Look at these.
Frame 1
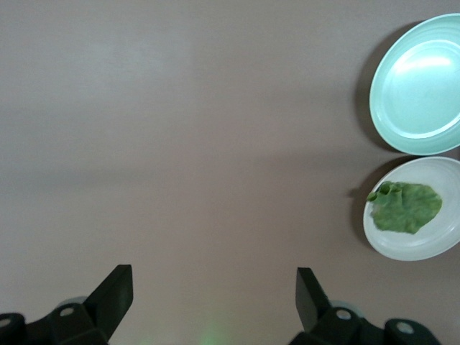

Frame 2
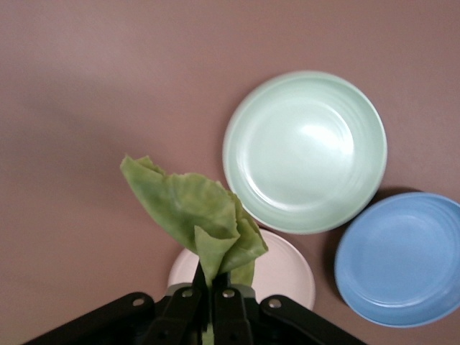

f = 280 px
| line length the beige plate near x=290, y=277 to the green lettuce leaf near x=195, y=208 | 31.3 centimetres. |
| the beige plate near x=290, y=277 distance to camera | 39.4 centimetres. |
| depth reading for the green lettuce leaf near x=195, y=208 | 12.7 centimetres. |
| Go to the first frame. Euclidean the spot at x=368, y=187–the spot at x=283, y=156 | 16.3 centimetres. |
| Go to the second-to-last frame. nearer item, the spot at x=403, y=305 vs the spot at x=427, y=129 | The spot at x=427, y=129. |
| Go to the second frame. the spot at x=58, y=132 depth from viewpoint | 36.0 centimetres. |
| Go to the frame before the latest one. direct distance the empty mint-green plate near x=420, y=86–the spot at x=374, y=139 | 10.0 centimetres. |
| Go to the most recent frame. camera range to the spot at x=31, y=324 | 42.1 centimetres. |
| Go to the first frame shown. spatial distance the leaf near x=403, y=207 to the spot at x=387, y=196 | 4.3 centimetres. |
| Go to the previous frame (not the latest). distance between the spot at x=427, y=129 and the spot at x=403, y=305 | 37.3 centimetres. |
